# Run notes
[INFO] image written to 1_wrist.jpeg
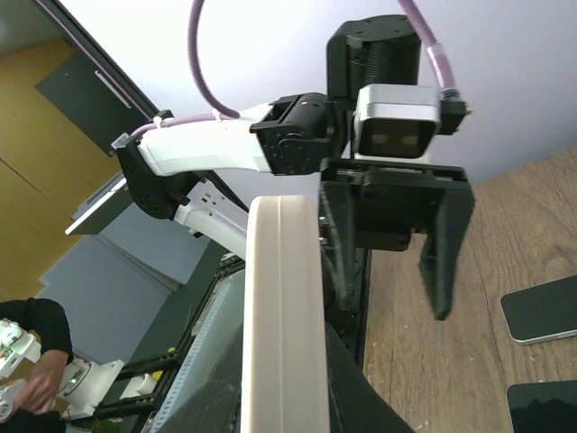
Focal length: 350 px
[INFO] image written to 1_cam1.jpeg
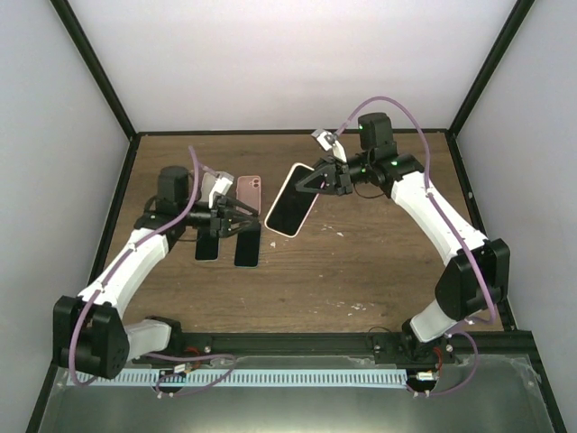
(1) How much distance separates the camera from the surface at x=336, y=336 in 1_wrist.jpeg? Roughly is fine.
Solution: From the lens, the surface at x=336, y=336 in 1_wrist.jpeg is about 8 cm away.
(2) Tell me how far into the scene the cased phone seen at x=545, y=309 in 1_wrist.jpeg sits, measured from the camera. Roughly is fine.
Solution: Relative to the camera, the cased phone seen at x=545, y=309 in 1_wrist.jpeg sits at a depth of 40 cm.
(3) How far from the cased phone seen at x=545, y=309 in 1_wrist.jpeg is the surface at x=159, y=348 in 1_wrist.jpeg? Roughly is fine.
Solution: The straight-line distance between the surface at x=159, y=348 in 1_wrist.jpeg and the cased phone seen at x=545, y=309 in 1_wrist.jpeg is 297 cm.
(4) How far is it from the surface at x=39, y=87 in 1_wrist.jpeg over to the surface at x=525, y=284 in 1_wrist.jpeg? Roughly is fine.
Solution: The vector from the surface at x=39, y=87 in 1_wrist.jpeg to the surface at x=525, y=284 in 1_wrist.jpeg has a length of 104 cm.
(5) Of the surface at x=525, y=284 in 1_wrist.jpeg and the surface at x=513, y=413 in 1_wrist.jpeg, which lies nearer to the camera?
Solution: Looking at the surface at x=525, y=284 in 1_wrist.jpeg and the surface at x=513, y=413 in 1_wrist.jpeg, the camera sits closer to the surface at x=513, y=413 in 1_wrist.jpeg.
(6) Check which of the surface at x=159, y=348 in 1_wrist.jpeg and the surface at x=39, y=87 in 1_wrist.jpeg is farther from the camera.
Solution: Ranking the surface at x=159, y=348 in 1_wrist.jpeg and the surface at x=39, y=87 in 1_wrist.jpeg by depth, the farther comes out as the surface at x=159, y=348 in 1_wrist.jpeg.
